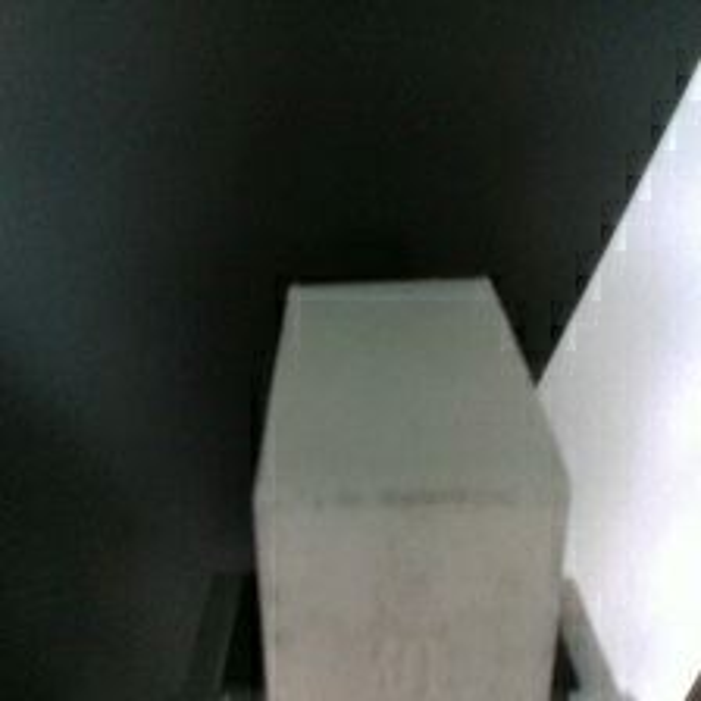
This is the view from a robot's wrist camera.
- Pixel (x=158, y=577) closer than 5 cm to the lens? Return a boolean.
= False
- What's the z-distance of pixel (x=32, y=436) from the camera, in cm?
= 8.8
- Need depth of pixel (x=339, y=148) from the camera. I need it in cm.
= 8.5
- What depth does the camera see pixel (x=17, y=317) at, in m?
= 0.085
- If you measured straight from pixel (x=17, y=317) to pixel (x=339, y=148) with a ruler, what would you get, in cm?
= 5.8
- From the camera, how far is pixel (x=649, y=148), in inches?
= 3.5
